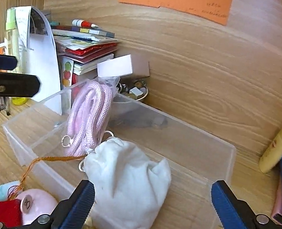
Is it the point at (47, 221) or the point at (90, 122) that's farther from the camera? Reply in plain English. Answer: Of the point at (47, 221) and the point at (90, 122), the camera is farther from the point at (90, 122).
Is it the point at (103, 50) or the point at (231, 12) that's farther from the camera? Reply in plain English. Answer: Of the point at (103, 50) and the point at (231, 12), the camera is farther from the point at (103, 50).
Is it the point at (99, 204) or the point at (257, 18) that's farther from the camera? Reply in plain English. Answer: Of the point at (99, 204) and the point at (257, 18), the camera is farther from the point at (257, 18).
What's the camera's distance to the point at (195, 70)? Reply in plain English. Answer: Relative to the camera, the point at (195, 70) sits at a depth of 31 cm.
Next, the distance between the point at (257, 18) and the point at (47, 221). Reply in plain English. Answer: The point at (257, 18) and the point at (47, 221) sit about 34 cm from each other.
